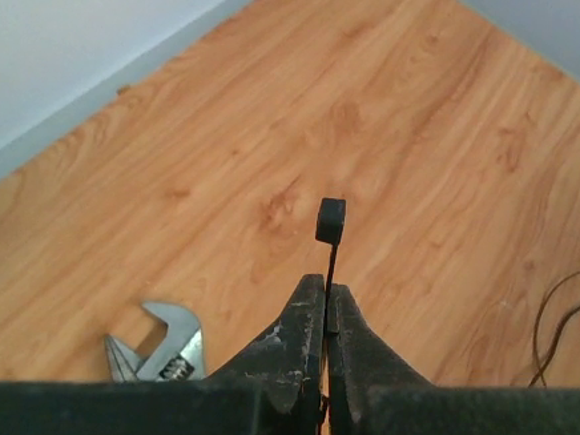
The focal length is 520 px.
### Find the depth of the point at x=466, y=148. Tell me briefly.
Looks like 45.7 cm.

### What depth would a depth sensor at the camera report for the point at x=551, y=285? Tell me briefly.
Depth: 40.2 cm.

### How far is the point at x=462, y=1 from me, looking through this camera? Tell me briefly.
57.1 cm or so.

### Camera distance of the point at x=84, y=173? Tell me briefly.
Looks like 36.2 cm.

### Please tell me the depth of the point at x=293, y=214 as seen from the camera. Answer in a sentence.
It's about 38.2 cm away.

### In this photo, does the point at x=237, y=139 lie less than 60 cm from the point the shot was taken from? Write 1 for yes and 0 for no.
1

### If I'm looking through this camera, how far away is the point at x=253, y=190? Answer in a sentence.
The point at x=253, y=190 sits about 38.5 cm away.

